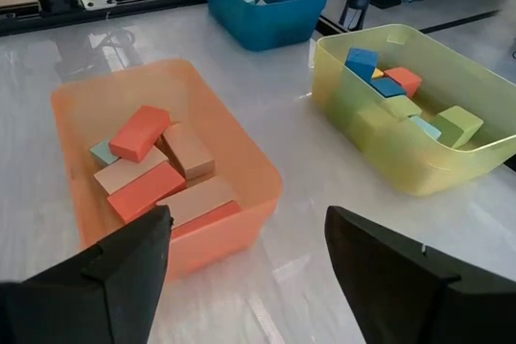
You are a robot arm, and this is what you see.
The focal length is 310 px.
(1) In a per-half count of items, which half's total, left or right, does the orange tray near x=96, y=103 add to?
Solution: left
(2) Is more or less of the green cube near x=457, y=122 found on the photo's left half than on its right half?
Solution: less
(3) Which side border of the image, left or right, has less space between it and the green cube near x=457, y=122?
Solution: right
